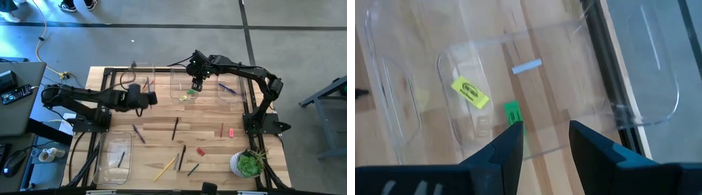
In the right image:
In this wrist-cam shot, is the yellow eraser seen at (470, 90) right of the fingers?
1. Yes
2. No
2.
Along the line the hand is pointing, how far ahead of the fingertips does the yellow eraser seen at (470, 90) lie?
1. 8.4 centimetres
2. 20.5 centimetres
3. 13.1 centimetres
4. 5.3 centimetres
3.
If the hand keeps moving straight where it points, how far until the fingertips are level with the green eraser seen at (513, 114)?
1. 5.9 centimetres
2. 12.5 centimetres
2.
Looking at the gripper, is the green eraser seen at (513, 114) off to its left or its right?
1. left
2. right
1.
